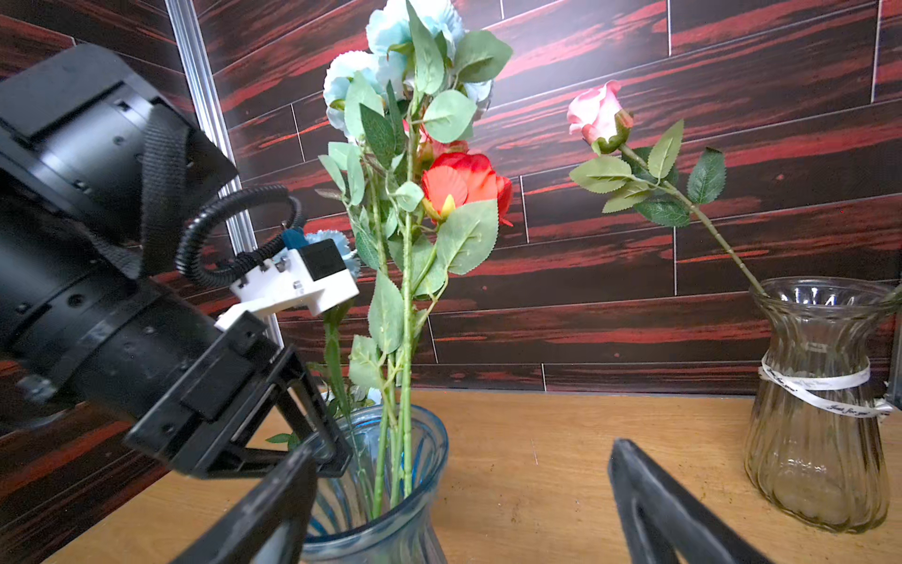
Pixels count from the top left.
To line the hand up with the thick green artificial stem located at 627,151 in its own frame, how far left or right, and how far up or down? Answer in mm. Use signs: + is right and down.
+172, -53
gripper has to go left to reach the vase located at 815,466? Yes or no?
no
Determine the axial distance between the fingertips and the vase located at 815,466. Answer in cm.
14
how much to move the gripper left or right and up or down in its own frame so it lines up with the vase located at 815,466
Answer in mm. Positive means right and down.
+348, +201
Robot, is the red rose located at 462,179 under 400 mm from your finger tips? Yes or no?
yes
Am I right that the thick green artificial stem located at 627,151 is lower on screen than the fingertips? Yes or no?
no
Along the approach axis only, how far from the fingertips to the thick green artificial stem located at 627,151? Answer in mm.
282
